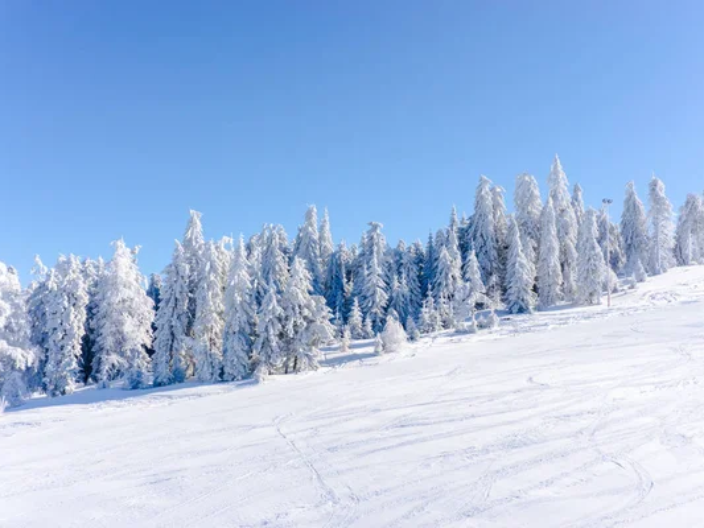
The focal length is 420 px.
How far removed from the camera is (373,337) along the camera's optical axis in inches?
1573

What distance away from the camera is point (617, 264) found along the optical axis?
2444 inches

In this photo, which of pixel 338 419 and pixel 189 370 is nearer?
pixel 338 419

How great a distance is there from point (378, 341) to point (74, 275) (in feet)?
79.6

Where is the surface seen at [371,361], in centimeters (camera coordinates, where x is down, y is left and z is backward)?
(642, -132, -2766)

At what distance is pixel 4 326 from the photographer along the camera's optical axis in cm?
3054

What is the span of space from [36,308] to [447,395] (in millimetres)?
35739

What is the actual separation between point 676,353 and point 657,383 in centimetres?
545

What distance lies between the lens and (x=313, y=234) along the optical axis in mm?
51415

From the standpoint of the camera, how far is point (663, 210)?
2066 inches

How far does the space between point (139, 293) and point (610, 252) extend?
61.1 meters

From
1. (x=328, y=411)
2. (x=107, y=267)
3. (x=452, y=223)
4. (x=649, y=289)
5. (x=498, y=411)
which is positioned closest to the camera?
(x=498, y=411)

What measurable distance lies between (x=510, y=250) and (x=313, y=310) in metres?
22.1

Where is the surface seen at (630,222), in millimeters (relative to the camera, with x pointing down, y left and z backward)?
(-5781, -38822, -57261)

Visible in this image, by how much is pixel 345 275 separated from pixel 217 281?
23.0 metres

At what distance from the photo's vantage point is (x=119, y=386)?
1216 inches

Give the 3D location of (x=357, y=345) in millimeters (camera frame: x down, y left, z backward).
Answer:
(6929, -460, -35719)

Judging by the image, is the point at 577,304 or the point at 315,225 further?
the point at 315,225

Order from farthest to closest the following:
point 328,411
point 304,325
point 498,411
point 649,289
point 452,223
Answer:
point 452,223, point 649,289, point 304,325, point 328,411, point 498,411

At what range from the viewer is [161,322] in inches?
1264

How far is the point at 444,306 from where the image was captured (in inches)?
1521

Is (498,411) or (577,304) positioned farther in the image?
(577,304)

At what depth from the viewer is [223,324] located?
32308 mm
